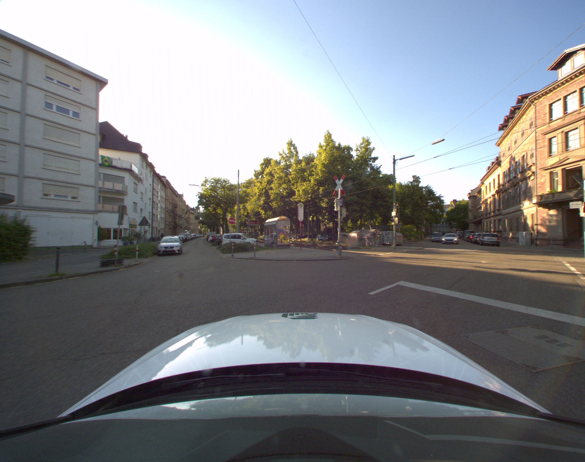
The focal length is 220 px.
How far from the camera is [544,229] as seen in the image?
78.7ft

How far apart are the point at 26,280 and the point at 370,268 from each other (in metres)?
11.6

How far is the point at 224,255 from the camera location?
16356mm

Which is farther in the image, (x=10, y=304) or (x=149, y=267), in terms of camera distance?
(x=149, y=267)

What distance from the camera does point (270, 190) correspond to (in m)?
44.1

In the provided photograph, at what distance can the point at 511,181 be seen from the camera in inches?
1297

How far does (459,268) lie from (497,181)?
44.5 metres

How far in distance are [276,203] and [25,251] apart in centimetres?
2915

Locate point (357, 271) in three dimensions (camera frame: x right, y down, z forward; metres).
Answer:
(2.29, 1.55, 8.21)

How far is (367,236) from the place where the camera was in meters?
22.2

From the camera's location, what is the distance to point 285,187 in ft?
121

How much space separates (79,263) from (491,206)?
2401 inches

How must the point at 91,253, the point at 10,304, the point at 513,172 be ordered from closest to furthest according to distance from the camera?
the point at 10,304 < the point at 91,253 < the point at 513,172

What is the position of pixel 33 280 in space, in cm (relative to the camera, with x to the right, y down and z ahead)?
(-834, 159, 695)

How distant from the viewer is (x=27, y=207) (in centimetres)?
2046

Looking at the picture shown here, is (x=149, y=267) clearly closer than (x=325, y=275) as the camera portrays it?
No

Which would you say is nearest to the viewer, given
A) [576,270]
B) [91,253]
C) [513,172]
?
[576,270]

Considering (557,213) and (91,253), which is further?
(557,213)

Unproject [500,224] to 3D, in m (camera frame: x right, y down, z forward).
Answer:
(36.15, -0.85, 38.75)

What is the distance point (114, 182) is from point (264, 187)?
81.8 ft

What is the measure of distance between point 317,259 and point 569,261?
12.2 metres

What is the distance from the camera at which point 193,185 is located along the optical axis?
28932 mm

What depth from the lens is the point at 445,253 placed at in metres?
15.0
